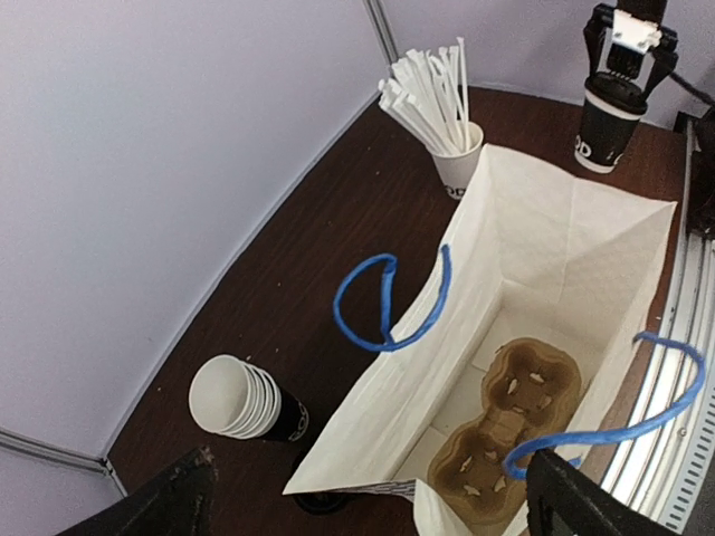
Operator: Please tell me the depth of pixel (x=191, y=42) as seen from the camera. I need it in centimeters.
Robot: 50.3 cm
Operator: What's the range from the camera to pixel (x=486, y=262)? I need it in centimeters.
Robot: 35.8 cm
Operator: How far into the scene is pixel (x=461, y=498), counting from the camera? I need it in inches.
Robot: 13.8 in
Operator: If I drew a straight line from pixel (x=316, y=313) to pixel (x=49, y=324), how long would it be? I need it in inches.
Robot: 18.1 in
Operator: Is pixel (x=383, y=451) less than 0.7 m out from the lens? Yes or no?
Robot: Yes
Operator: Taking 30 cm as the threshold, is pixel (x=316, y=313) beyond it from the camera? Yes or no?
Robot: Yes
